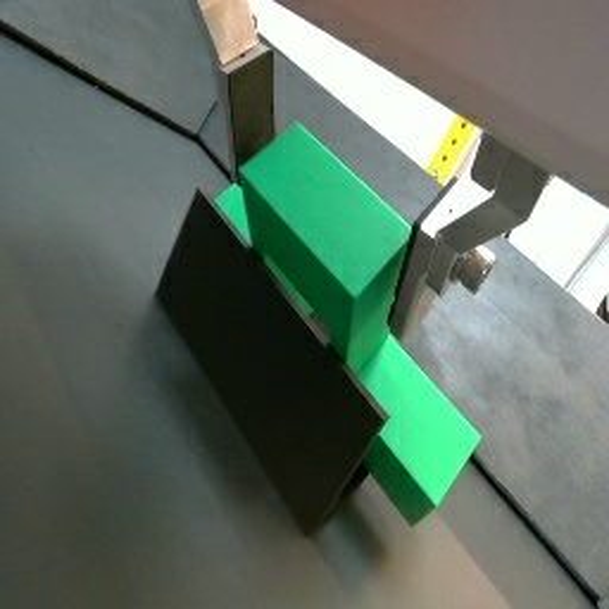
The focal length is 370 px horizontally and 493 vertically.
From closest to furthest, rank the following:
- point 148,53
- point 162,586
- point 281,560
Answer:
point 162,586 < point 281,560 < point 148,53

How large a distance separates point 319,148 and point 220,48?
4.5cm

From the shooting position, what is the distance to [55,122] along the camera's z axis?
0.264 metres

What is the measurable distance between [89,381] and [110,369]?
11mm

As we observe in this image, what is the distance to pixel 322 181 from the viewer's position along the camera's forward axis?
13.6 centimetres

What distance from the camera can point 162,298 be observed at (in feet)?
0.628

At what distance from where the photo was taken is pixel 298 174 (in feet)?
0.454

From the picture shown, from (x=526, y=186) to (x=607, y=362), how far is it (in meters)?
0.383

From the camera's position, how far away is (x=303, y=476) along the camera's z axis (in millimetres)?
147

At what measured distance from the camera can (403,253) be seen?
12.7cm

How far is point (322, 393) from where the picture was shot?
143 millimetres

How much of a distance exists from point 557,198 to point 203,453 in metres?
0.541

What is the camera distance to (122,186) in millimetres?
261

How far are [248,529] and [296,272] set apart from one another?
7.1 cm

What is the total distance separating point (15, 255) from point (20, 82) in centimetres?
18.9

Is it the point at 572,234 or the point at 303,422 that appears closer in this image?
the point at 303,422

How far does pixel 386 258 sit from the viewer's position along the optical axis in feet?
0.399

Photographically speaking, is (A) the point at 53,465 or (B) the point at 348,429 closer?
(A) the point at 53,465

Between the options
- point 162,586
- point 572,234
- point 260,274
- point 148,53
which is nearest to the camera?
point 162,586

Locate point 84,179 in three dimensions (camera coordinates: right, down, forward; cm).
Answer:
(-13.4, -6.0, 23.2)

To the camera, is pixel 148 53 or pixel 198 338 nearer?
pixel 198 338

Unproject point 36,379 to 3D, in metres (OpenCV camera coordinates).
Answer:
(-0.083, 0.017, 0.118)

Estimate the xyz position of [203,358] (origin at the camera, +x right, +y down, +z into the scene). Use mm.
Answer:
(-44, 18, 176)
